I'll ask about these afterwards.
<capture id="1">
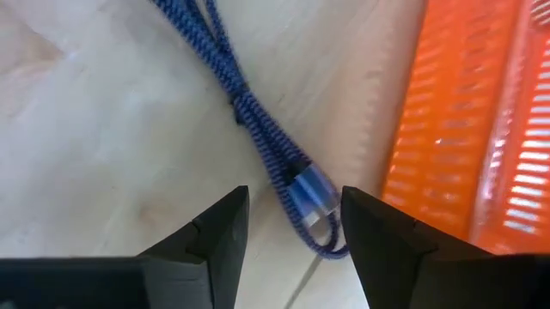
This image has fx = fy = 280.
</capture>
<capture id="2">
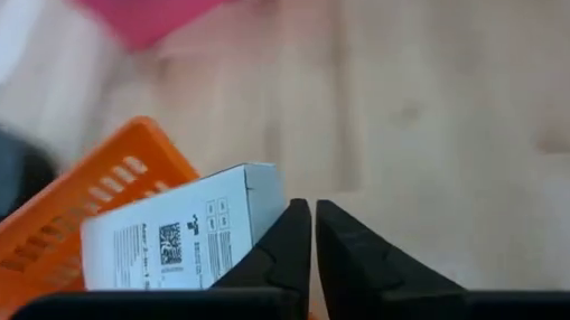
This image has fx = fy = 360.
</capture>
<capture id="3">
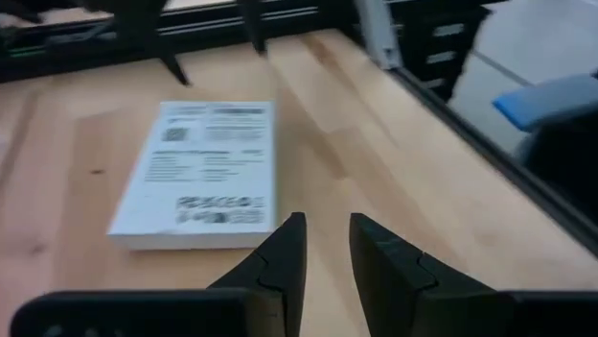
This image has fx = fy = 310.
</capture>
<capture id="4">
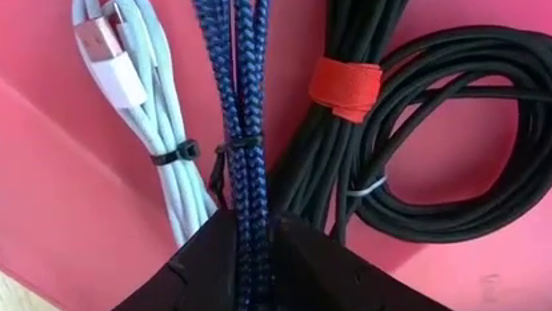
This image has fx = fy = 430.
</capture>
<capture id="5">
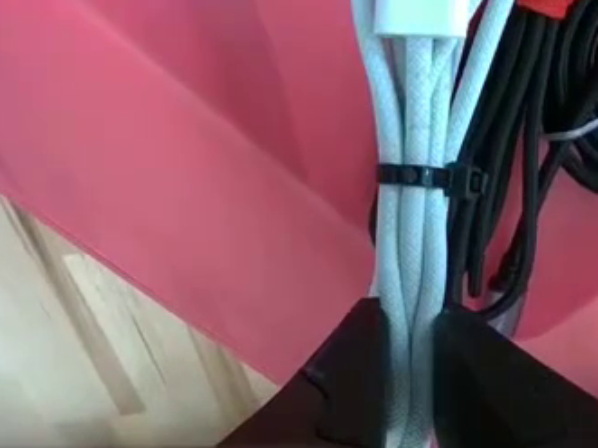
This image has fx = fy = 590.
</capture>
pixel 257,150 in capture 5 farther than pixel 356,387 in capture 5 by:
10.4 cm
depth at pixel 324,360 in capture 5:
7.9 cm
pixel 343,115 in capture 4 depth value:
14.6 cm
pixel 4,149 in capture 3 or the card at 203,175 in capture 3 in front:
the card at 203,175 in capture 3
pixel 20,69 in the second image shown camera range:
34.1 cm
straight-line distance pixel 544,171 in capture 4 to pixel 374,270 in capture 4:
13.0 cm
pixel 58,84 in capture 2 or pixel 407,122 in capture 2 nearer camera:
pixel 407,122 in capture 2
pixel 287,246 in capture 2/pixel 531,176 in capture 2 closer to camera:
pixel 287,246 in capture 2
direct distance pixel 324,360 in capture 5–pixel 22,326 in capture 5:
17.6 cm
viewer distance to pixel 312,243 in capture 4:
8.6 cm
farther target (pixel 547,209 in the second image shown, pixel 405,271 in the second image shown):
pixel 547,209 in the second image shown
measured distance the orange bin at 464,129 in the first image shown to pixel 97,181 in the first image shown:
13.6 cm
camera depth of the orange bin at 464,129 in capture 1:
10.1 cm
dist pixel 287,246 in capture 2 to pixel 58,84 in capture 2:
33.2 cm
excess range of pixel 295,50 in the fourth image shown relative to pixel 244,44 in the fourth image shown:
6.2 cm
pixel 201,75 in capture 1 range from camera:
11.1 cm
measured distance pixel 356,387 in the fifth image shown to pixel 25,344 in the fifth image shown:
18.9 cm
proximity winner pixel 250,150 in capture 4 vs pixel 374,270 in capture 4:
pixel 374,270 in capture 4
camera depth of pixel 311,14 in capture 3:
36.9 cm
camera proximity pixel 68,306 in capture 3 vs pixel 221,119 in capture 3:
pixel 68,306 in capture 3
